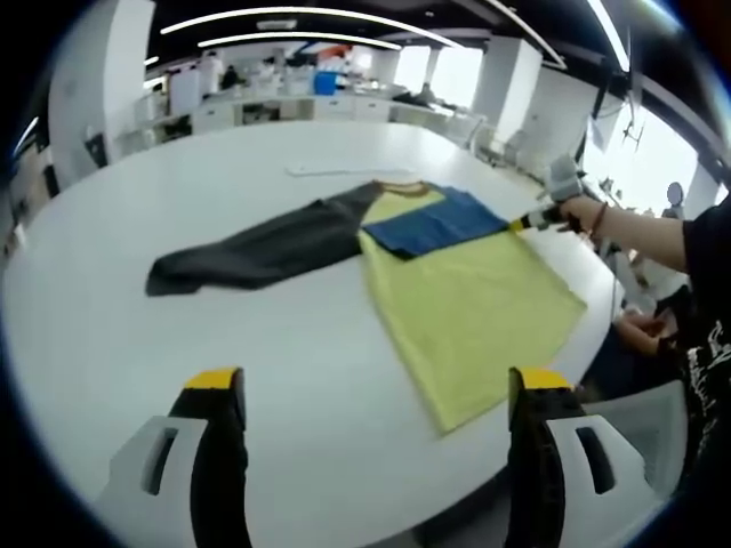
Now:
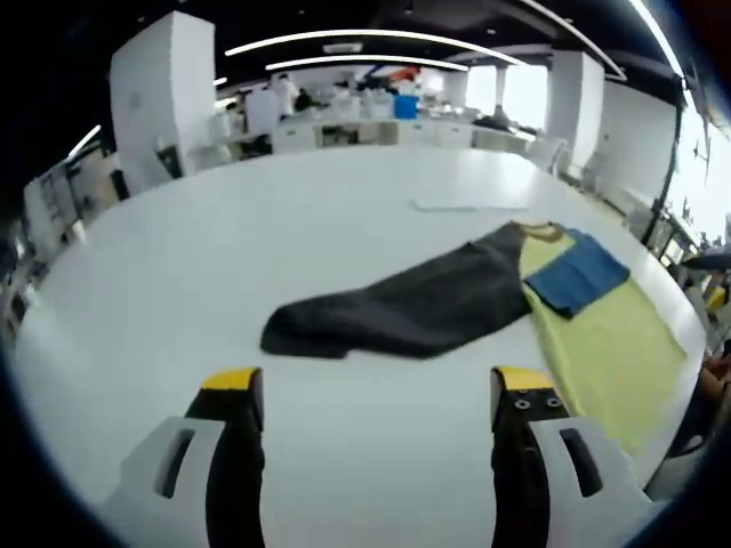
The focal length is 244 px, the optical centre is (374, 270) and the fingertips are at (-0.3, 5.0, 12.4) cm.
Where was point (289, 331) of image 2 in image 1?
[160, 275]
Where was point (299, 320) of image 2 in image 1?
[168, 266]
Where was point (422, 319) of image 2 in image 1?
[257, 260]
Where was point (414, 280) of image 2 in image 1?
[260, 231]
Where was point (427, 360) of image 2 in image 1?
[256, 290]
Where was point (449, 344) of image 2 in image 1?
[275, 277]
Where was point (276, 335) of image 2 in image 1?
[154, 280]
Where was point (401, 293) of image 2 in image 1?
[247, 242]
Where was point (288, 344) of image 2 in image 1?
[161, 286]
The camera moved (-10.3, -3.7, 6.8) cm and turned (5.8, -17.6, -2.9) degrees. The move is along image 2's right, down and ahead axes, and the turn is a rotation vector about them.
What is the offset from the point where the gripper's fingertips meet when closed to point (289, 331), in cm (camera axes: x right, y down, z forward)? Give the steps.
Same point in image 1: (160, 275)
Lens distortion: too large to triangulate
Depth: about 21.5 cm
Right of the camera: about -8.0 cm
Down from the camera: about 5.8 cm
From the fingertips = (right, down, depth) - fingertips = (-8.0, 5.8, 21.5) - (-0.3, 5.0, 12.4) = (-7.7, 0.8, 9.1) cm
Between the fingers? no
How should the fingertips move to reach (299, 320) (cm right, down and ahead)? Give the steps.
Same point in image 1: (168, 266)
Lens distortion: too large to triangulate
Depth: about 21.6 cm
Right of the camera: about -7.0 cm
Down from the camera: about 4.6 cm
From the fingertips = (right, down, depth) - fingertips = (-7.0, 4.6, 21.6) - (-0.3, 5.0, 12.4) = (-6.7, -0.4, 9.2) cm
Between the fingers? no
